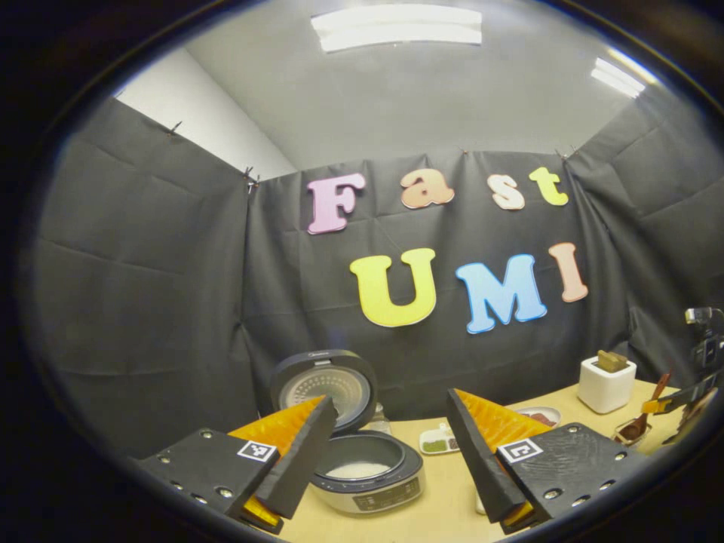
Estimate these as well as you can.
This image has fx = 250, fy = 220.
### Which is nearer in depth, pixel (526, 399) or pixel (206, 211)?
pixel (526, 399)

### Depth to pixel (489, 384), please.
782 millimetres

### Tell me by how much pixel (373, 145) is farther from the camera than pixel (505, 396).
2184 millimetres

### What's the range from the camera to pixel (354, 404)?
508 millimetres

### Depth of pixel (291, 264) from the viewer?
1146 millimetres

